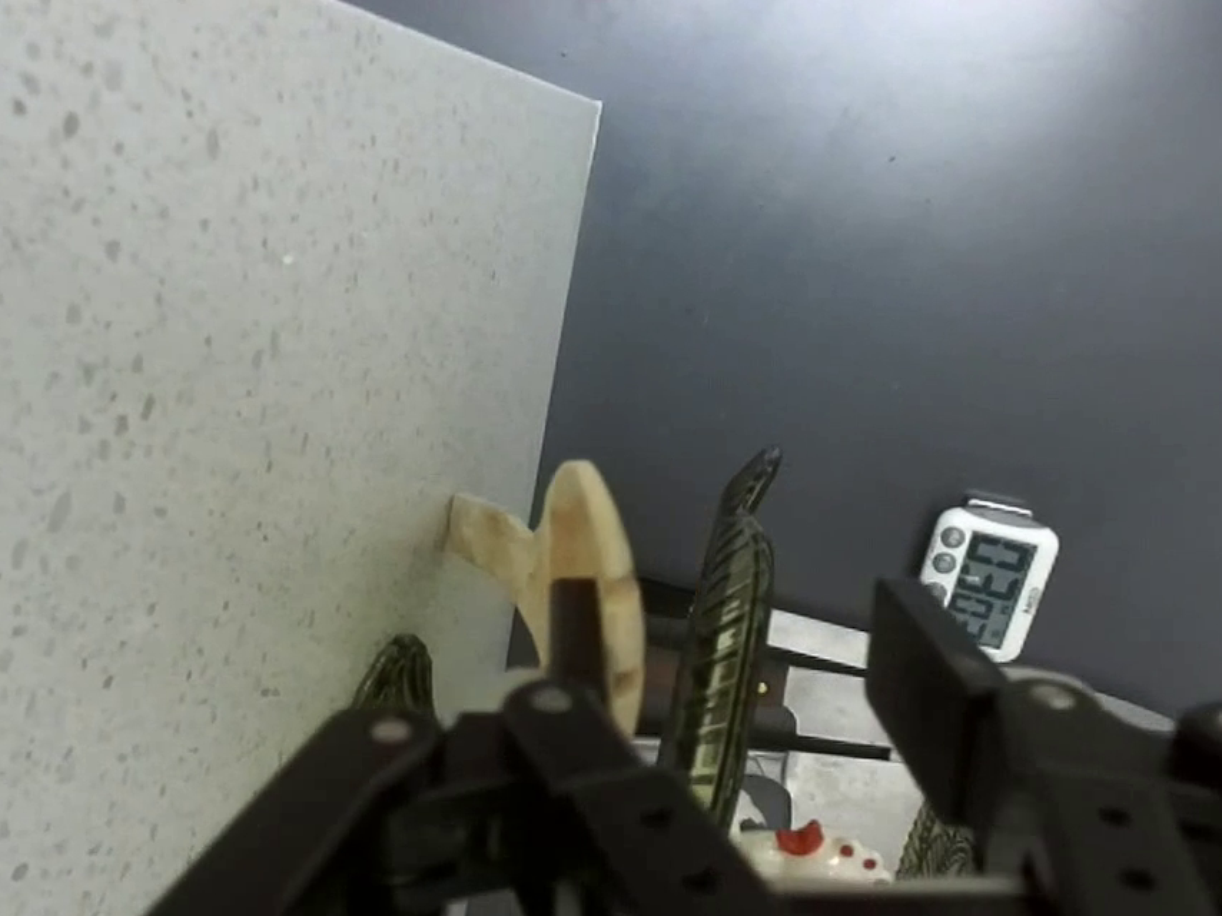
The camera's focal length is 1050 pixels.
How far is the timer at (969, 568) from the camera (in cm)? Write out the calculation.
True size ≈ 6.5 cm
Edge pixels: (924, 551), (1042, 596)
Size in the image = √((1042 - 924)² + (596 - 551)²) = 126 px
Depth = focal length · true size / size in the image = 1050 · 6.5 / 126 = 54.2 cm
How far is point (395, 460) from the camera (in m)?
0.34
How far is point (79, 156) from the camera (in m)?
0.15
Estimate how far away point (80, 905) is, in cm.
20.5
